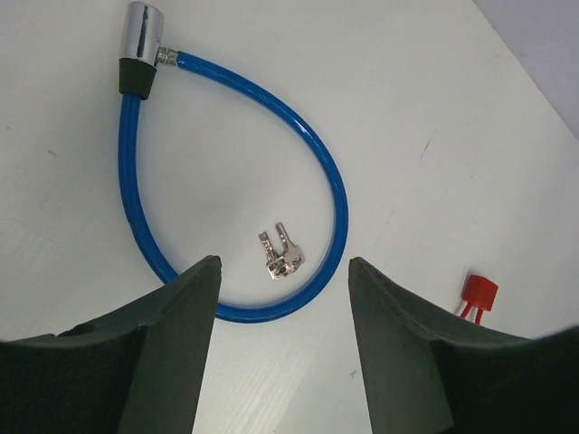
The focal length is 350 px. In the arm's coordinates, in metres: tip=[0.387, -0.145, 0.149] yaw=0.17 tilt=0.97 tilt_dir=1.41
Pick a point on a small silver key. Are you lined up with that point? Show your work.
Small silver key: pixel (284, 264)
Where the gripper would land if it went straight down: (208, 248)
Gap right in the picture: about 0.064 m
Gap up in the picture: about -0.014 m
Picture right, in the arm's axes = (cos(yaw), sin(yaw)) = (cos(0.17), sin(0.17)) = (0.986, 0.169)
Picture up, in the arm's axes = (-sin(yaw), cos(yaw)) = (-0.169, 0.986)
Move = gap right * picture right + gap up * picture up = 0.064 * (0.986, 0.169) + (-0.014) * (-0.169, 0.986) = (0.065, -0.003) m
Goal = tip + move = (0.387, -0.145) + (0.065, -0.003) = (0.452, -0.148) m
Distance to move = sqrt(0.065^2 + (-0.003)^2) = 0.065 m
Lined up (within 0.02 m)? 0.065 >= 0.02, so no
